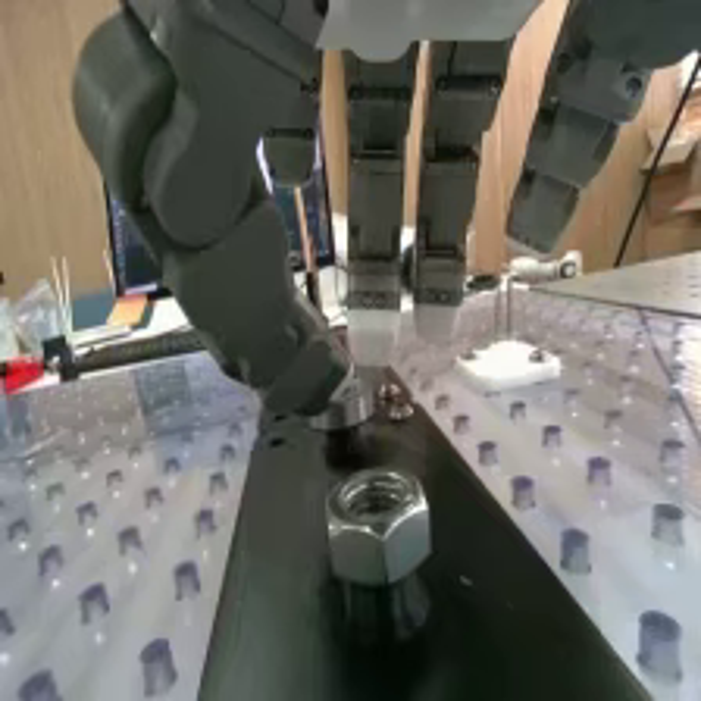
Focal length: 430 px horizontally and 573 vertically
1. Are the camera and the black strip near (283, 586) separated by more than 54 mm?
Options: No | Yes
Yes
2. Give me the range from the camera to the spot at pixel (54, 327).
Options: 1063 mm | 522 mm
1063 mm
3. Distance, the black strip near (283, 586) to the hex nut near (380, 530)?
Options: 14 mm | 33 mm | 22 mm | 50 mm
33 mm
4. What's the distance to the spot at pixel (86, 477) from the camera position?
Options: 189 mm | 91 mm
189 mm
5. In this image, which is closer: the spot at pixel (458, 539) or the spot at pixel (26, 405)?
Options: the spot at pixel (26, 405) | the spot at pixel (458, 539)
the spot at pixel (458, 539)
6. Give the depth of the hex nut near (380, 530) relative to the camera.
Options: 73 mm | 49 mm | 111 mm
73 mm
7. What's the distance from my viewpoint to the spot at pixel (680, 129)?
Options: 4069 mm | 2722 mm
2722 mm
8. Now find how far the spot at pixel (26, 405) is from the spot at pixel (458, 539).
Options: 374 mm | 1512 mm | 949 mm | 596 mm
374 mm
